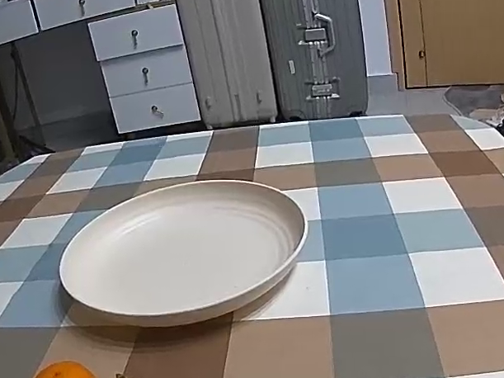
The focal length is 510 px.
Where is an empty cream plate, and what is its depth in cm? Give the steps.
Pixel: (183, 251)
Opposite edges: (59, 282), (307, 228)
Span in the image = √((307 - 59)² + (282 - 228)²) = 254 px
Real span ≈ 19.8 cm
Depth = focal length · real span / span in the image = 510 · 19.8 / 254 = 39.8 cm
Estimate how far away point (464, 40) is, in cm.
209.2
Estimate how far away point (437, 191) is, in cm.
44.1
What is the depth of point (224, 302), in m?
0.327
